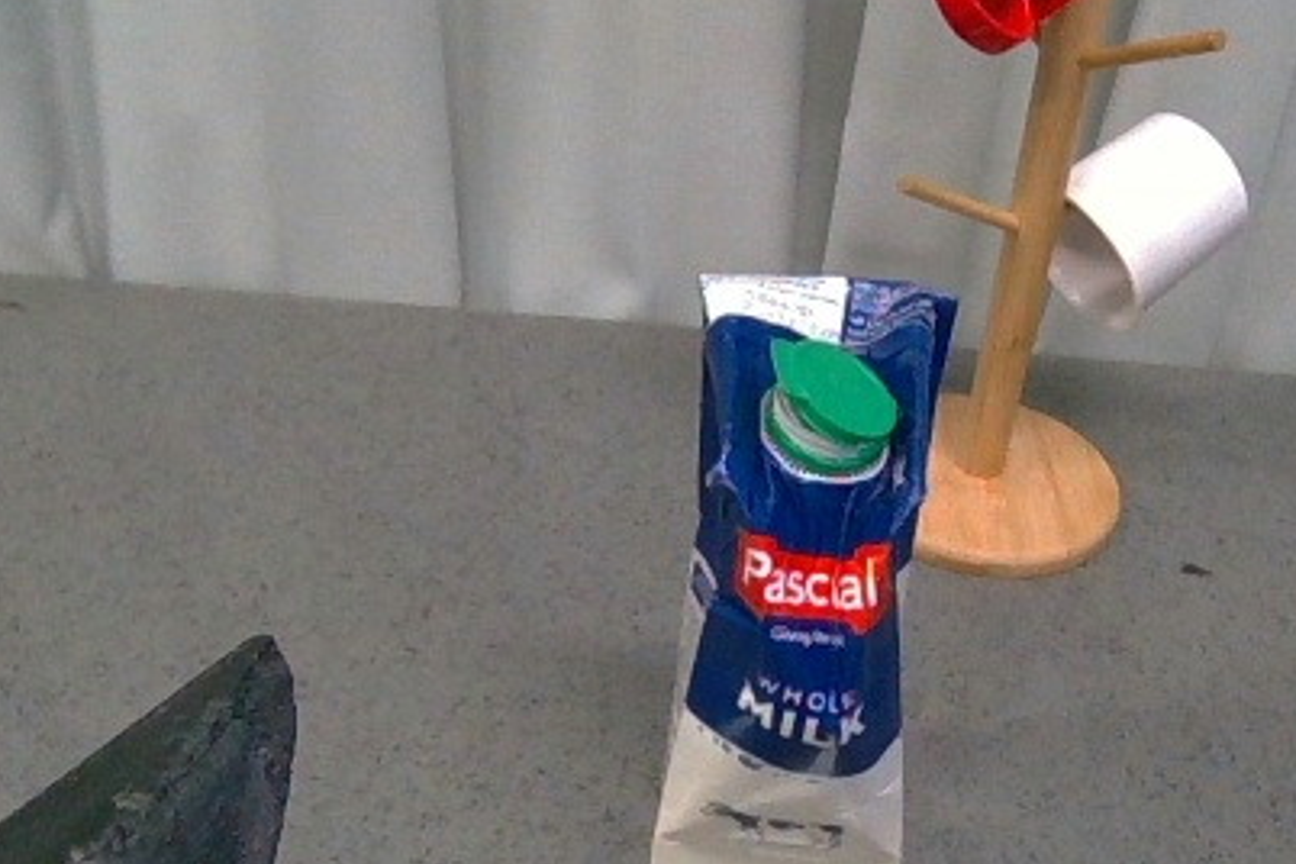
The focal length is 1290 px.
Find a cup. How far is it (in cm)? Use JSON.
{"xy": [1158, 198], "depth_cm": 51.8}
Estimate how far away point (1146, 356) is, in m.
0.722
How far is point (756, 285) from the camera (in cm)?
32.8
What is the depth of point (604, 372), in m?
0.679
